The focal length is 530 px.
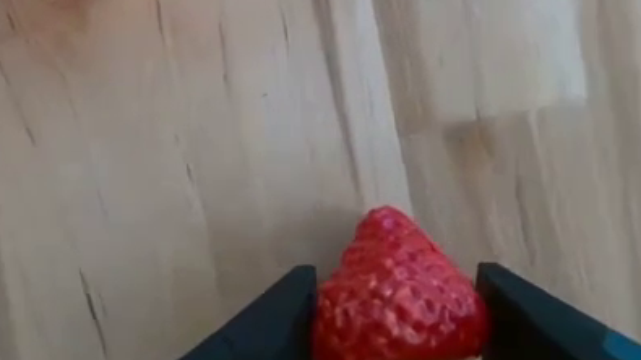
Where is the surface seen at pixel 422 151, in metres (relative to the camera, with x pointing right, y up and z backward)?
(0.022, 0.006, -0.115)

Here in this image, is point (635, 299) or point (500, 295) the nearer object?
point (500, 295)

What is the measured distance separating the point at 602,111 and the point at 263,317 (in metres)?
0.088

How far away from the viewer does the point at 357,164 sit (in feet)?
0.376

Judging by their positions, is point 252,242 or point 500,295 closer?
point 500,295

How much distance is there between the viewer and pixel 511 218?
0.114 meters

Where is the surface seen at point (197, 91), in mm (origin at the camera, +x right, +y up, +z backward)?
(-26, 19, -116)

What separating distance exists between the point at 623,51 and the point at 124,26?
0.363 ft

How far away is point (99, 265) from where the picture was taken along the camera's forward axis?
0.373 ft

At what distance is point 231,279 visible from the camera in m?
0.113

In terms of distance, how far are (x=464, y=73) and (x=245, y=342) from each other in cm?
7.6

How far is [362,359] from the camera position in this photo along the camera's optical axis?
86 millimetres

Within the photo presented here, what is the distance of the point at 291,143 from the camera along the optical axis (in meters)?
0.115

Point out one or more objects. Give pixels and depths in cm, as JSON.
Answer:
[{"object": "red toy strawberry", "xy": [400, 307], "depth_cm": 8.7}]

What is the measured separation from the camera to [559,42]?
116 millimetres

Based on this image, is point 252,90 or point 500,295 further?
point 252,90

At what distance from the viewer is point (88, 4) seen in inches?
4.61

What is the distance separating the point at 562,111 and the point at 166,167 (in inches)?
3.45
